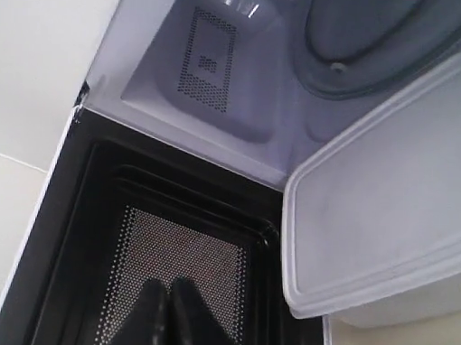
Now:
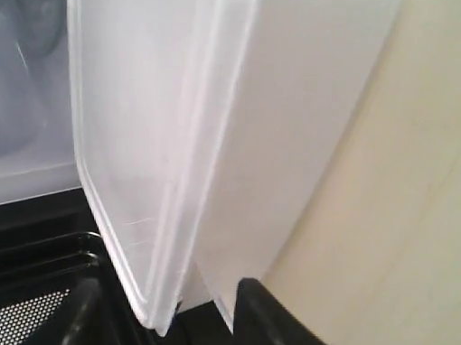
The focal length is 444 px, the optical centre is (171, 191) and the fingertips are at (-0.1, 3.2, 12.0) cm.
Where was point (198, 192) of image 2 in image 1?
[404, 285]
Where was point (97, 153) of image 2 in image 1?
[316, 192]
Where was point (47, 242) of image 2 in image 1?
[248, 215]
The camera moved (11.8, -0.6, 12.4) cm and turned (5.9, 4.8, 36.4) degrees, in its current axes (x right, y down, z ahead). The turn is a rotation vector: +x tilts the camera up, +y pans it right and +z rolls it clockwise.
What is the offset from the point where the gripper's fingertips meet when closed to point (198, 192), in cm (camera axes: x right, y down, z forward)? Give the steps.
Match in image 1: (404, 285)
Lens distortion: small
With the camera's turn undone = (404, 285) rotated by (-5.9, -4.8, -36.4) degrees = (386, 184)
Parallax in x = 386 - 198 = 188 px
Pixels from centre = 386 - 171 = 215 px
Depth = (focal length · move right - pixels from centre · move ahead) / parallax = (444 · 11.8 - 215 · 12.4) / 188 = (5239.2 - 2666) / 188 = 2573.2 / 188 = 13.7 cm
Right of the camera = (x - centre x) · depth / focal length = (198 - 171) · 13.7 / 444 = 0.8 cm
Down from the camera = (y - centre y) · depth / focal length = (192 - 191) · 13.7 / 444 = 0.0 cm
Offset = (right, down, depth) - fingertips = (0.8, 0.0, 13.7) - (-0.1, 3.2, 12.0) = (0.9, -3.2, 1.7) cm
If I closed now, would that point be between the fingertips? no
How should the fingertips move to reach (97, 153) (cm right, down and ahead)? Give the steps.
Match in image 1: (316, 192)
Lens distortion: small
With the camera's turn undone = (316, 192) rotated by (-5.9, -4.8, -36.4) degrees = (265, 161)
Parallax in x = 265 - 97 = 168 px
Pixels from centre = 265 - 171 = 94 px
Depth = (focal length · move right - pixels from centre · move ahead) / parallax = (444 · 11.8 - 94 · 12.4) / 168 = (5239.2 - 1165.6) / 168 = 4073.6 / 168 = 24.2 cm
Right of the camera = (x - centre x) · depth / focal length = (97 - 171) · 24.2 / 444 = -4.0 cm
Down from the camera = (y - centre y) · depth / focal length = (153 - 191) · 24.2 / 444 = -2.1 cm
Offset = (right, down, depth) - fingertips = (-4.0, -2.1, 24.2) - (-0.1, 3.2, 12.0) = (-3.9, -5.3, 12.2) cm
If I closed now, would that point be between the fingertips? no
